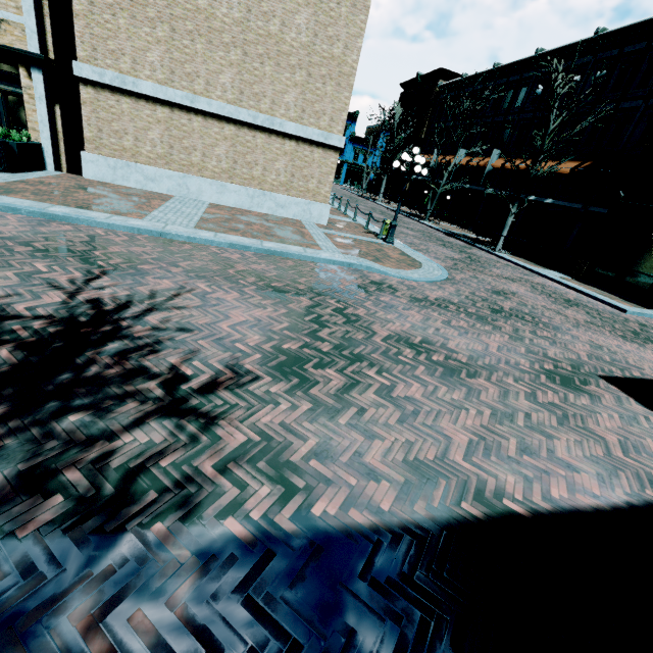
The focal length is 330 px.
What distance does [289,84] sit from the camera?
12062mm

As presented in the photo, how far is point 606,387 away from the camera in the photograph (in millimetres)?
6023

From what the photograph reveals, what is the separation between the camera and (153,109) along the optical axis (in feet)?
38.0

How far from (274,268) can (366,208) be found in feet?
74.8

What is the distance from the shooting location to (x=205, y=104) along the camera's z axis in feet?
38.5

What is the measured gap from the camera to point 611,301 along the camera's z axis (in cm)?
1341

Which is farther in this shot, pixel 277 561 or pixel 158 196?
pixel 158 196

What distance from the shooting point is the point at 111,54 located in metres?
10.7

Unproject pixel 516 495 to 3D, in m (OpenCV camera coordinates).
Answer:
(1.88, 1.67, 3.22)

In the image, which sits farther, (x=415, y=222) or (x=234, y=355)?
(x=415, y=222)

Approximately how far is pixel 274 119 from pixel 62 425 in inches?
510

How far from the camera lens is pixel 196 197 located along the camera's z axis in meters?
13.1

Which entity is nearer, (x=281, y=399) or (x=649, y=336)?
(x=281, y=399)

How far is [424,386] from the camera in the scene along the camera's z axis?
4.65m

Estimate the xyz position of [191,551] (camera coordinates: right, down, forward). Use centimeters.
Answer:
(-90, 149, 217)

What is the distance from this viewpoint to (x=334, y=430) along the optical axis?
3467mm

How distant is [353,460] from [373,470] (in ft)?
0.69

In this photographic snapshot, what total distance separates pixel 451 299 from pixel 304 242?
4.89m

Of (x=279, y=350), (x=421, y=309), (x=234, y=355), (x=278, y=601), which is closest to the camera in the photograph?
(x=278, y=601)

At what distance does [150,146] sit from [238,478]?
13536 millimetres

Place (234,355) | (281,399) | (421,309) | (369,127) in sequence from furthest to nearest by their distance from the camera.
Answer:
(369,127) → (421,309) → (234,355) → (281,399)

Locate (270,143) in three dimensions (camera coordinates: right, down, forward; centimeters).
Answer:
(-218, -720, 1283)

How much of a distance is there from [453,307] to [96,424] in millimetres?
7662
